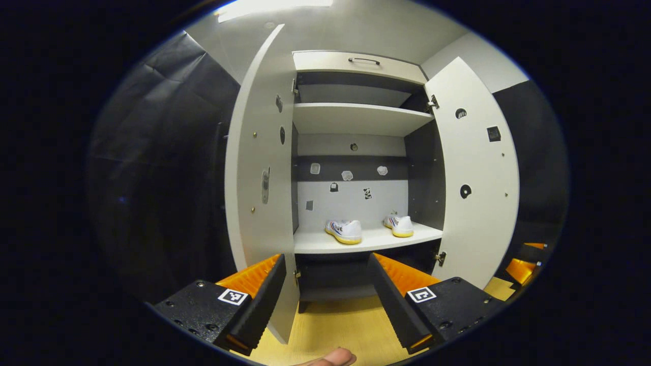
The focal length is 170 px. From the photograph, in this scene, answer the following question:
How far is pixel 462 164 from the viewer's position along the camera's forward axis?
0.33 meters

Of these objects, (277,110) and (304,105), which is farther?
(304,105)

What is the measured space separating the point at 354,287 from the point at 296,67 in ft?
2.76

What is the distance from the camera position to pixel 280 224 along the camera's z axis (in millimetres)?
284

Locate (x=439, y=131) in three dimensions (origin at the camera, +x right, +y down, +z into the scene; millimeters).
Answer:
(382, -201, 412)

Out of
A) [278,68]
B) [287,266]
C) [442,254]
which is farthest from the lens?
[442,254]

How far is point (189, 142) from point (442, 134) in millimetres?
952

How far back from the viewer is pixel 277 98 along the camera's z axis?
0.25 meters

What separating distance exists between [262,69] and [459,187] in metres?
0.54

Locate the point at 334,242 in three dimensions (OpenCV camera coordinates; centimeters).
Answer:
(2.9, 19.0, 44.1)

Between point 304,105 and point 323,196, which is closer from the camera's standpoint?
point 304,105

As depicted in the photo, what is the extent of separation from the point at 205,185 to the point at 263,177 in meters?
0.63

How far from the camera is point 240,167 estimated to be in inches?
5.67

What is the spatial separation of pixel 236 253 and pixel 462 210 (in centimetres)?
50.8

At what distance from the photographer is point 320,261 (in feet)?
2.01

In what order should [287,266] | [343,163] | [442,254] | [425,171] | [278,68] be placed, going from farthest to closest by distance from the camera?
1. [343,163]
2. [425,171]
3. [442,254]
4. [287,266]
5. [278,68]

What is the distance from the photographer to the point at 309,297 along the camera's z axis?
362 millimetres

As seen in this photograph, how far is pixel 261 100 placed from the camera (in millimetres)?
177

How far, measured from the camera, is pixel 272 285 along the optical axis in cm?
9.4

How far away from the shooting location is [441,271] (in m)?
0.35

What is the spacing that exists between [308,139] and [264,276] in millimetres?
629

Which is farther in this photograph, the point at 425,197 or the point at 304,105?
the point at 425,197

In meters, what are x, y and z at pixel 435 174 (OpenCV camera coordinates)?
(0.387, -0.040, 0.471)
